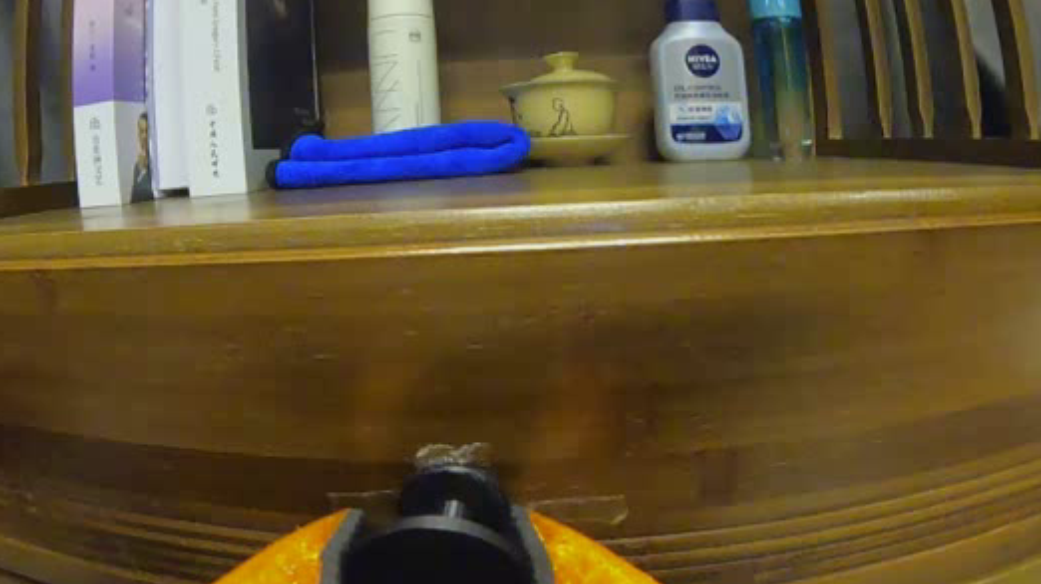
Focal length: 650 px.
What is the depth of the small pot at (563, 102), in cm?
41.5
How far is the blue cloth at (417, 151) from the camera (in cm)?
34.3
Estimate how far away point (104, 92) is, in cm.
31.0
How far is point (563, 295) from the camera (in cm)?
14.2
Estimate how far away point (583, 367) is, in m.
0.145
